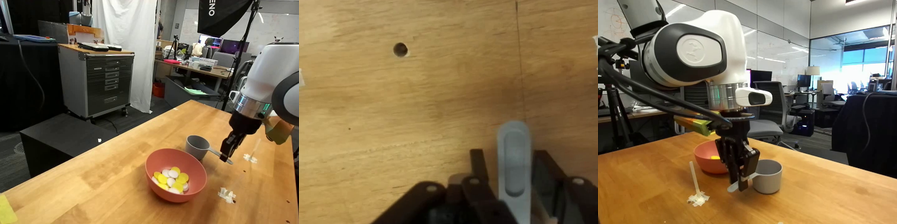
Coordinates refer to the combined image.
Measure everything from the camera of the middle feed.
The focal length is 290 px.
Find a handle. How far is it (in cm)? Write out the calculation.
Location: (515, 168)
Opposite edges: (497, 176), (531, 175)
Apparent span = sqrt((531 - 497)**2 + (176 - 175)**2) = 34 px
Actual span ~ 1.9 cm
Depth = focal length * actual span / apparent span = 290 * 1.9 / 34 = 16.2 cm
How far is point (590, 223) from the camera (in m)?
0.09
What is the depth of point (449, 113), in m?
0.22
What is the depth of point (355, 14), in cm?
19.3
